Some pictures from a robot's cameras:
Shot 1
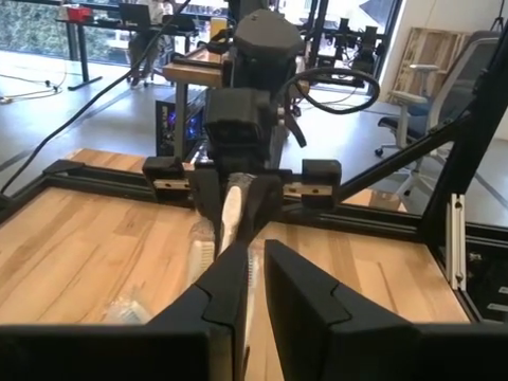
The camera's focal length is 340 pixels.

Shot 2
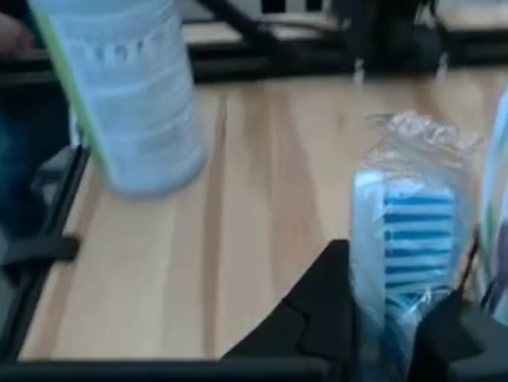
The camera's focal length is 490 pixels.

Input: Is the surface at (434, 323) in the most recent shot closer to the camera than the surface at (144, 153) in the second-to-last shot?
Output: yes
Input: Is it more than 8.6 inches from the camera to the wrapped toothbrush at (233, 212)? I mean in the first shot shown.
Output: yes
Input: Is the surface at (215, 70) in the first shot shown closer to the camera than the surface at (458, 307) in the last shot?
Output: no
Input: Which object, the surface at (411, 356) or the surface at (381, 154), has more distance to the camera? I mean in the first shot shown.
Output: the surface at (381, 154)
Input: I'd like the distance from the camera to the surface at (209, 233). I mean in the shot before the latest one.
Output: 11.0 inches
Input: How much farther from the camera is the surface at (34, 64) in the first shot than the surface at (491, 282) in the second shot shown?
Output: 160.5 inches
